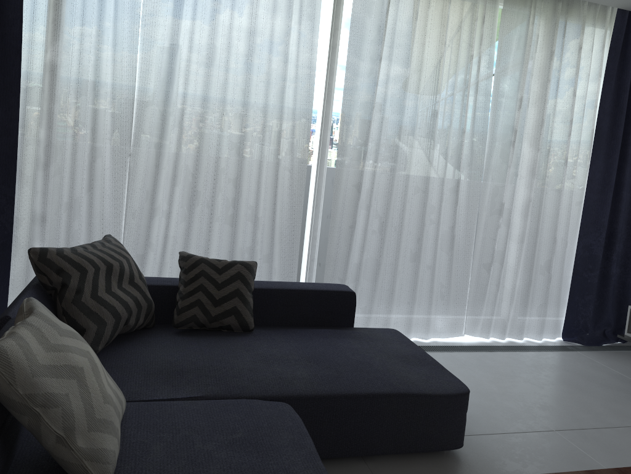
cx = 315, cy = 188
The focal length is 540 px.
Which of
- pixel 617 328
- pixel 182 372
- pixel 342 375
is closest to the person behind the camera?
pixel 182 372

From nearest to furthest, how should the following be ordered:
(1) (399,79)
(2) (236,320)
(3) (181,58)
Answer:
(2) (236,320), (3) (181,58), (1) (399,79)

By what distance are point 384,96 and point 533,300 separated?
1.97 m

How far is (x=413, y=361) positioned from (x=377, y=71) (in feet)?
6.07

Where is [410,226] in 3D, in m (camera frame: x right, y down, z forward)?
(0.66, 0.27, 3.82)

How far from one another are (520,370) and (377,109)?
1.93m

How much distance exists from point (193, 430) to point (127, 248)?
181 cm

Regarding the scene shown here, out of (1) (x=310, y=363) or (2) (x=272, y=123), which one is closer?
(1) (x=310, y=363)

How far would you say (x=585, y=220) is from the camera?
418cm

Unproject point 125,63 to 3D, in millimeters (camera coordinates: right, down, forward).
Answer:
(-1132, -740, 3241)

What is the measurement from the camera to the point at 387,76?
3.63m

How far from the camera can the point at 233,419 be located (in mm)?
1852

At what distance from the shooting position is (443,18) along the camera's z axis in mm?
3682

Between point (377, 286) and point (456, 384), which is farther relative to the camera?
point (377, 286)

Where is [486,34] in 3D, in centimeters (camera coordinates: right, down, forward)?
(120, -108, 383)

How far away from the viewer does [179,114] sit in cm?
335

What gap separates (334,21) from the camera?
364cm

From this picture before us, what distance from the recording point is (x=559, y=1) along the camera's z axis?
3.94 metres

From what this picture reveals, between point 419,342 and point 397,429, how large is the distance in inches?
64.6

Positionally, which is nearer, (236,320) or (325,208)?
(236,320)

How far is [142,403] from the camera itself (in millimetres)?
1918

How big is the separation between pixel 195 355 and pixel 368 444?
2.65ft

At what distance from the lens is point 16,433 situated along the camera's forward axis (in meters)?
1.51
